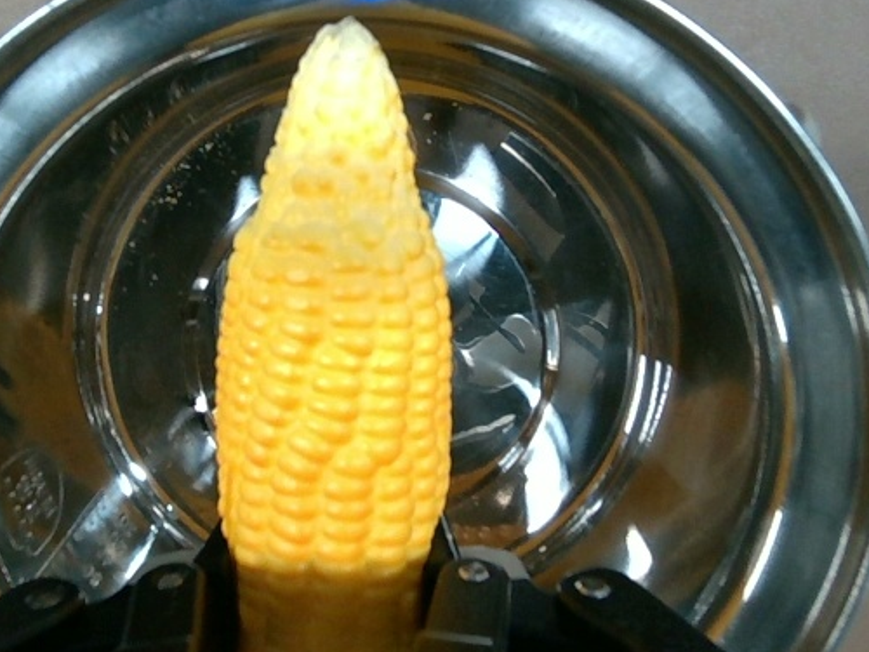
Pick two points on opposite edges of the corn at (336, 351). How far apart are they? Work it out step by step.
Real size ≈ 4.1 cm
Edges: (218, 351), (451, 351)
Size in pixels = 451 - 218 = 233 px
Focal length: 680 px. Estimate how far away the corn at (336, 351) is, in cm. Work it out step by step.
Distance from the camera = focal length * real size / size in pixels = 680 * 4.1 / 233 = 12.0 cm
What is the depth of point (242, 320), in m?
0.114
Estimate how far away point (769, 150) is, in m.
0.136
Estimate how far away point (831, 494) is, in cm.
15.3
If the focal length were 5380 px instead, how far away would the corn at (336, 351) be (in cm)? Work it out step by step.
Distance from the camera = focal length * real size / size in pixels = 5380 * 4.1 / 233 = 94.7 cm
